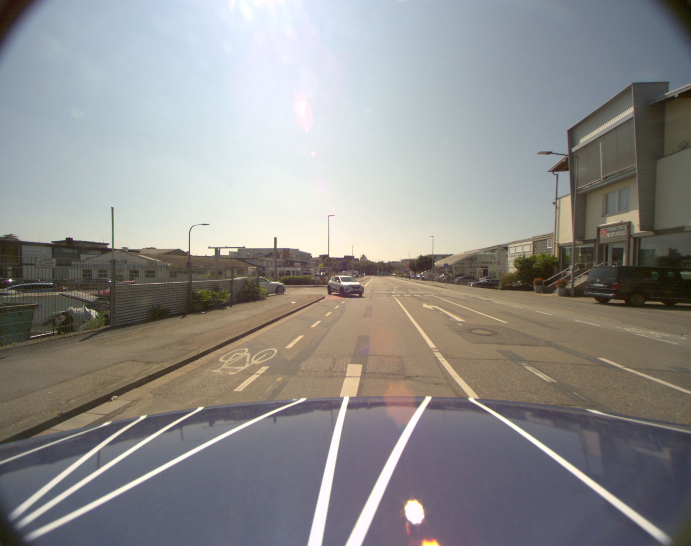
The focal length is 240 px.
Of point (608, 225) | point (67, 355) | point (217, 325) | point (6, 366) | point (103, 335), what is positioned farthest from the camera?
point (608, 225)

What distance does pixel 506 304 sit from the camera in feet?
52.9

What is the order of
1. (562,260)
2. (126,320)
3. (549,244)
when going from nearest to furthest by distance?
1. (126,320)
2. (562,260)
3. (549,244)

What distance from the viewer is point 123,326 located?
20.5ft

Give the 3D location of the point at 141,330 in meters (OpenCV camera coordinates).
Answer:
(-5.43, 1.45, 6.42)

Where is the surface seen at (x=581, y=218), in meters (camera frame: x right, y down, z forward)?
(18.53, -4.53, 19.18)

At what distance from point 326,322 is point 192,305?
474 centimetres

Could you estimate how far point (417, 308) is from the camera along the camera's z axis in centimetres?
1248

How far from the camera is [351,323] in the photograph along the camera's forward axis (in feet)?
29.3

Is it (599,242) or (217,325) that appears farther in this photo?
(599,242)

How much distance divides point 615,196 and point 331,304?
21263mm

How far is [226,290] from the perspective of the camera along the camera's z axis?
10.5 m

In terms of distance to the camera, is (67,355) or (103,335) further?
(103,335)

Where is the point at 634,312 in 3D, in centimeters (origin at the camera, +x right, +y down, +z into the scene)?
(1348, 171, 1139)

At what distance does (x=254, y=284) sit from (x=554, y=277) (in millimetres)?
26121

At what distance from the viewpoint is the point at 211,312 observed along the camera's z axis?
938cm

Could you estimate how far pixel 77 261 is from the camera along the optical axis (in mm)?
40540

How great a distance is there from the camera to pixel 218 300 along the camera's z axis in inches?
377

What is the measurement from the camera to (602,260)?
17.9 metres

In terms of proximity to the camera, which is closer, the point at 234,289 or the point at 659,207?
the point at 234,289

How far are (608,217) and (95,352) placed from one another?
91.8 feet

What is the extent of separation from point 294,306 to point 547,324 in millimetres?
10672

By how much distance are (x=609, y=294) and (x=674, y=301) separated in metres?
2.38
